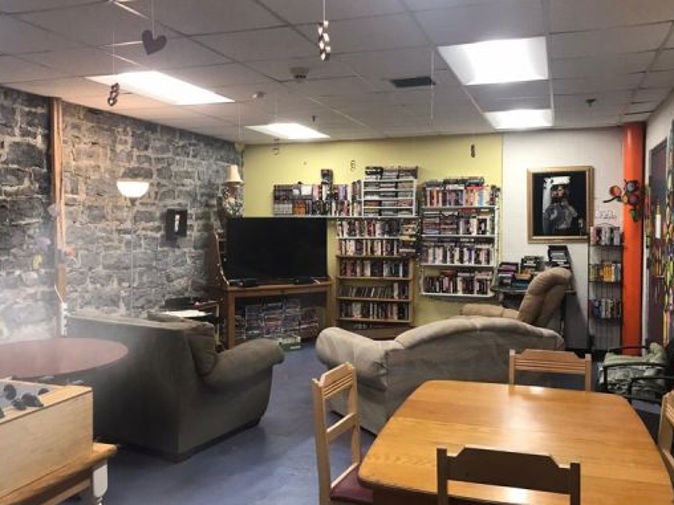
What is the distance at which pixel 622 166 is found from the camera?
6.74 m

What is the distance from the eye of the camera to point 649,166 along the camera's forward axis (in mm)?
6127

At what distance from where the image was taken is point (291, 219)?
24.2 ft

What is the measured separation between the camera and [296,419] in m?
4.51

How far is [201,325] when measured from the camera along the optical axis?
369 centimetres

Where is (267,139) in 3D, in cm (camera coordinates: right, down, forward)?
(-91, -147, 776)

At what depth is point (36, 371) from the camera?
2721 mm

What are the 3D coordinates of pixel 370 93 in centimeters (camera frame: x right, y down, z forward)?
(28, -133, 497)

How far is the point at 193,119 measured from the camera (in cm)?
621

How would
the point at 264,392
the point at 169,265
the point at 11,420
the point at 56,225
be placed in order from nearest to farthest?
the point at 11,420, the point at 264,392, the point at 56,225, the point at 169,265

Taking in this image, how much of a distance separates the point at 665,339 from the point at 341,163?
14.4ft

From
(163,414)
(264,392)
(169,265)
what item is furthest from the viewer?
(169,265)

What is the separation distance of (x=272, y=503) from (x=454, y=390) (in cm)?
121

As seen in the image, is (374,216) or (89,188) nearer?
(89,188)

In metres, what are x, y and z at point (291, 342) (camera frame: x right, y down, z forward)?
(-0.55, 1.08, 7.14)

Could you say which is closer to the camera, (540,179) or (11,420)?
(11,420)

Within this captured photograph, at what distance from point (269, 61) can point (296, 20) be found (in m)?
0.86

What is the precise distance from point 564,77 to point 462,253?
316cm

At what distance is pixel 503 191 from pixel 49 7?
5527mm

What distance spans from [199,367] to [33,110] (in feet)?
9.36

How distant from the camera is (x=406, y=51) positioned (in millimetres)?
3759

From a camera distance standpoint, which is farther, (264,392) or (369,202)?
(369,202)

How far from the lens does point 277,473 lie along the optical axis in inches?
139
